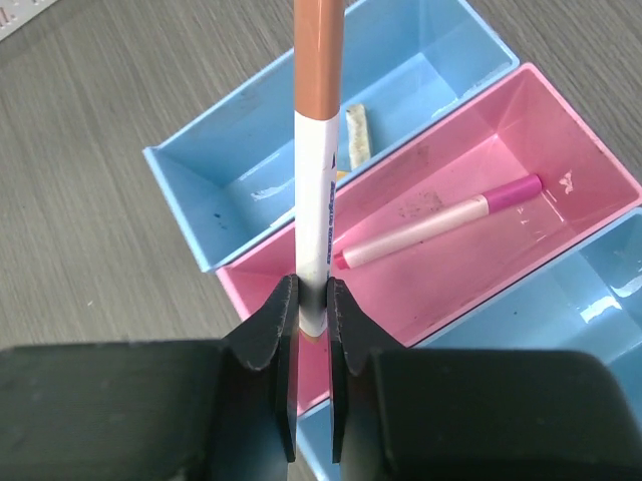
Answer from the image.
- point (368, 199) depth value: 21 centimetres
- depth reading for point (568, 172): 19 centimetres
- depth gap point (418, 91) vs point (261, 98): 4 centimetres
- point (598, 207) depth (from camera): 18 centimetres
